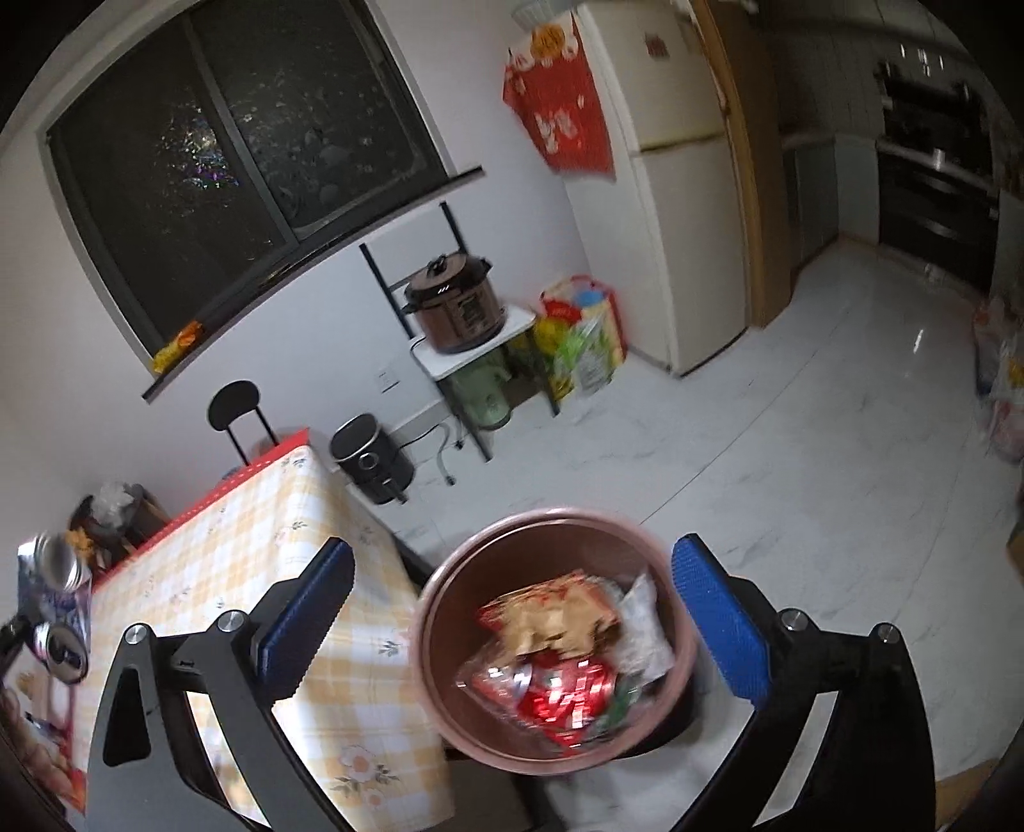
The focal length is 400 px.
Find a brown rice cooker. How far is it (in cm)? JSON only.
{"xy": [458, 311], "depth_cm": 112.8}
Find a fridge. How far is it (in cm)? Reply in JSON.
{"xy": [679, 192], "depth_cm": 98.0}
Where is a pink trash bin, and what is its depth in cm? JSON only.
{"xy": [442, 647], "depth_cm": 34.5}
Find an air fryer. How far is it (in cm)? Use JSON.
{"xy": [372, 458], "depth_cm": 137.9}
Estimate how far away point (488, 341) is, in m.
1.231
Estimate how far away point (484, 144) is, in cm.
122.4
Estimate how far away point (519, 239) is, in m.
1.495
